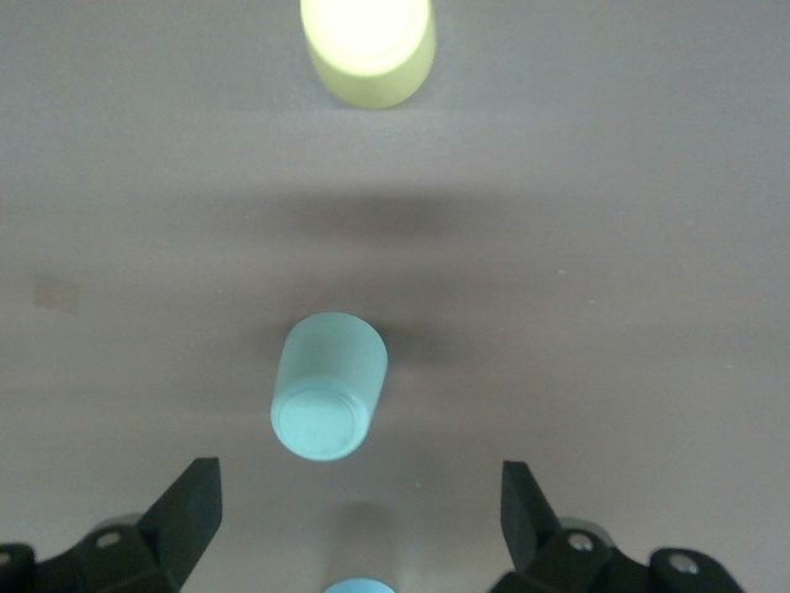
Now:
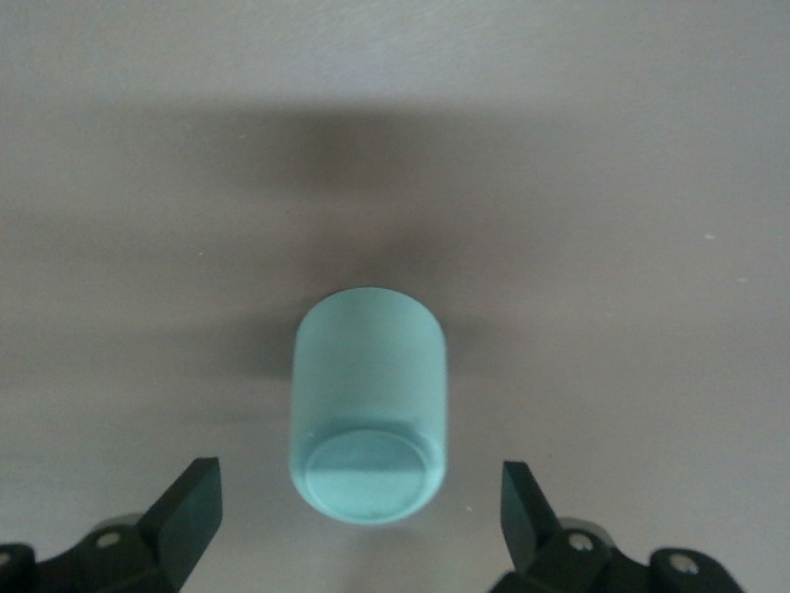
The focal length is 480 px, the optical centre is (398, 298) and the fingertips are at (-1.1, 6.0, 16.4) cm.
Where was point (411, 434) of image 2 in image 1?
[348, 397]
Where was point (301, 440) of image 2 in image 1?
[278, 399]
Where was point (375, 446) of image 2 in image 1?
[323, 401]
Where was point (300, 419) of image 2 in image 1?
[279, 389]
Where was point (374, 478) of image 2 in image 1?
[323, 424]
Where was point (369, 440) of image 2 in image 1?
[319, 398]
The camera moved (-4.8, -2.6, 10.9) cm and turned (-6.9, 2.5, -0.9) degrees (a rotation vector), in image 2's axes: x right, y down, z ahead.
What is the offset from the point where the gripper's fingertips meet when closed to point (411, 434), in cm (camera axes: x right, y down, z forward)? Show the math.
Match in image 1: (348, 397)
Lens distortion: small
Corrected for the turn = (348, 397) rotated by (6.9, -2.5, 0.9) degrees = (327, 337)
Parallax in y = 337 - 434 = -97 px
Pixels from centre = 337 - 298 = 39 px
Depth = (focal length * move down - pixels from centre * move ahead) / parallax = (480 * (-2.6) - 39 * 10.9) / (-97) = (-1248 - 425.1) / (-97) = -1673.1 / (-97) = 17.2 cm
Right of the camera = (x - centre x) * depth / focal length = (411 - 398) * 17.2 / 480 = 0.5 cm
Down from the camera = (y - centre y) * depth / focal length = (434 - 298) * 17.2 / 480 = 4.9 cm
Offset = (right, down, depth) - fingertips = (0.5, 4.9, 17.2) - (-1.1, 6.0, 16.4) = (1.6, -1.1, 0.8) cm
If I closed now, would that point be between the fingertips? maybe
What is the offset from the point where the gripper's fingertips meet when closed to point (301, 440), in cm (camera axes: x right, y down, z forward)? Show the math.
Match in image 1: (278, 399)
Lens distortion: small
Corrected for the turn = (278, 399) rotated by (6.9, -2.5, 0.9) degrees = (257, 339)
Parallax in y = 339 - 440 = -101 px
Pixels from centre = 339 - 298 = 41 px
Depth = (focal length * move down - pixels from centre * move ahead) / parallax = (480 * (-2.6) - 41 * 10.9) / (-101) = (-1248 - 446.9) / (-101) = -1694.9 / (-101) = 16.8 cm
Right of the camera = (x - centre x) * depth / focal length = (301 - 398) * 16.8 / 480 = -3.4 cm
Down from the camera = (y - centre y) * depth / focal length = (440 - 298) * 16.8 / 480 = 5.0 cm
Offset = (right, down, depth) - fingertips = (-3.4, 5.0, 16.8) - (-1.1, 6.0, 16.4) = (-2.3, -1.0, 0.4) cm
If I closed now, would that point be between the fingertips? maybe
